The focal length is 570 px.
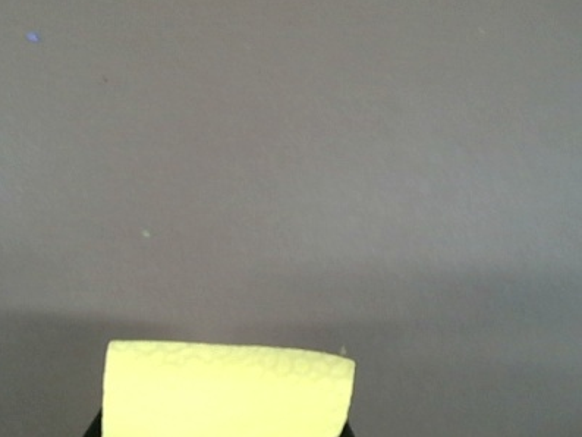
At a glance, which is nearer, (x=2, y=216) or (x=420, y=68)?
(x=2, y=216)

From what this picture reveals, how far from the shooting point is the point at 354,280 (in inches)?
12.07

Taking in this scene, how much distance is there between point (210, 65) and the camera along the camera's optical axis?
294 millimetres

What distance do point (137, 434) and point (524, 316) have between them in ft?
0.852

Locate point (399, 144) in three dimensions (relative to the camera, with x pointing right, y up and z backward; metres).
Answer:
(0.059, 0.040, -0.314)

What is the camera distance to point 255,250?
296 mm

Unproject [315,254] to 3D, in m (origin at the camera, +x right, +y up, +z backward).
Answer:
(0.013, -0.019, -0.303)

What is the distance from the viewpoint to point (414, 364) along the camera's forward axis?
31.2 centimetres

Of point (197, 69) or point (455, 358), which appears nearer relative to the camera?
point (197, 69)

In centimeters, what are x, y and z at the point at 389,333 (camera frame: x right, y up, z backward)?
(5.3, -6.2, -31.0)

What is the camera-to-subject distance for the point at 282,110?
0.989 ft

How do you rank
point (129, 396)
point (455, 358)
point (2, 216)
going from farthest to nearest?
point (455, 358) → point (2, 216) → point (129, 396)

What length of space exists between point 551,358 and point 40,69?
318mm

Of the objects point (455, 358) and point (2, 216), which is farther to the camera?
point (455, 358)

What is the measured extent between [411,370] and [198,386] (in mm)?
206

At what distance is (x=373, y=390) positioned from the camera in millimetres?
307

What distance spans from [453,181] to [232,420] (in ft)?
0.741

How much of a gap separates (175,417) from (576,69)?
313 millimetres

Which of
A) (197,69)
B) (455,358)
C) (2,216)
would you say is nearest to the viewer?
(2,216)

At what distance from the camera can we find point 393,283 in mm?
311

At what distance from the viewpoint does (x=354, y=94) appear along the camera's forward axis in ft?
1.017

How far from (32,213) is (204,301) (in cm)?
9.6

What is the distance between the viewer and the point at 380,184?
311 millimetres
